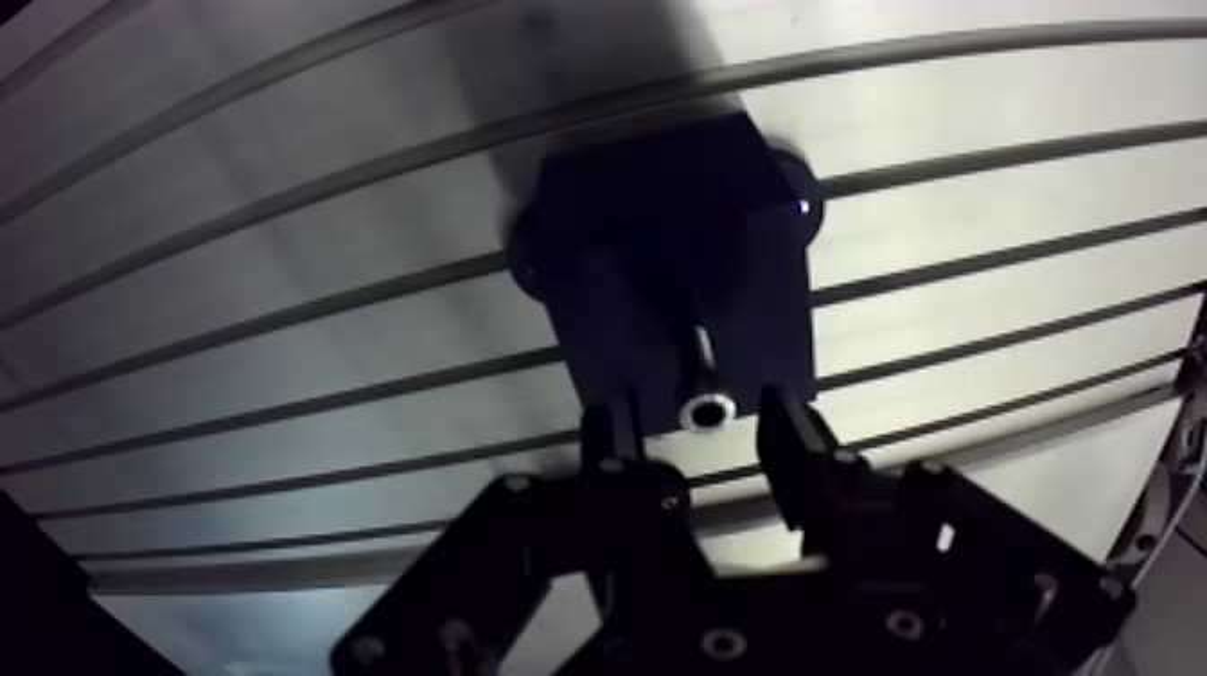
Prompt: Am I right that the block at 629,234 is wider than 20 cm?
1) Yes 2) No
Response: 2

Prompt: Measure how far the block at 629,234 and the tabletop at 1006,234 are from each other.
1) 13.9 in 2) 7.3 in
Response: 2

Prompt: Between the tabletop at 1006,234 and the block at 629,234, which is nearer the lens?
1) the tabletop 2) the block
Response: 2

